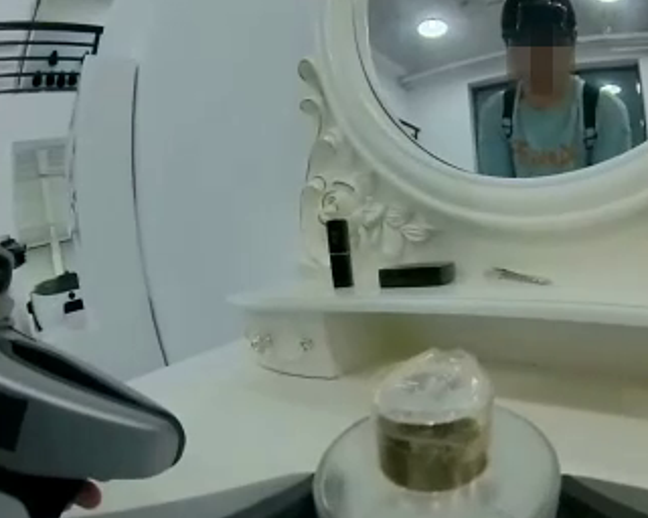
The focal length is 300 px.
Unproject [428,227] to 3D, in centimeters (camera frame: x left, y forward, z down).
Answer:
(-11.2, 32.7, -3.7)

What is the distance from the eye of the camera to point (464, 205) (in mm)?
282

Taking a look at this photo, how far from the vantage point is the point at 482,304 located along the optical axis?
0.181 meters

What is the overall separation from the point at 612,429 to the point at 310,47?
1.967ft

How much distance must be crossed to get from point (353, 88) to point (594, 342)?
403mm

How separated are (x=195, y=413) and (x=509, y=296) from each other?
31.5 cm

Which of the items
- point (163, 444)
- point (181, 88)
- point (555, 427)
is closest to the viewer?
point (163, 444)

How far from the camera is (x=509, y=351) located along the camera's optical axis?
9.77 inches

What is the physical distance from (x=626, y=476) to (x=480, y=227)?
24.4 centimetres

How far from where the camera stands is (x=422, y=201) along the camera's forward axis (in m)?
0.316

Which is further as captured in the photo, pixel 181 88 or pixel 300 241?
pixel 181 88

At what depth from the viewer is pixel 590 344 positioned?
0.188 meters

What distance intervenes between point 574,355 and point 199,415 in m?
0.369

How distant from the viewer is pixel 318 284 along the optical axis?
0.400 metres

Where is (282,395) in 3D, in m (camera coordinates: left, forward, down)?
(0.047, 0.300, 0.135)

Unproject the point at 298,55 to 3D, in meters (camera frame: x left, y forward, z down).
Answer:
(0.057, 0.484, -0.325)

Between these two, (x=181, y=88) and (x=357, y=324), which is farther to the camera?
(x=181, y=88)

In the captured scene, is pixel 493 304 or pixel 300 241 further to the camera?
pixel 300 241

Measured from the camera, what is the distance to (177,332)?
1195 millimetres

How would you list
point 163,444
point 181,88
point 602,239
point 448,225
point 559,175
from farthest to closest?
point 181,88 → point 448,225 → point 559,175 → point 602,239 → point 163,444

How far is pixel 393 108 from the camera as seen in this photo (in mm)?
375

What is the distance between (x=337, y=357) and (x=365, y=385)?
0.149ft

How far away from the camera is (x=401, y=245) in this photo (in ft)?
1.169
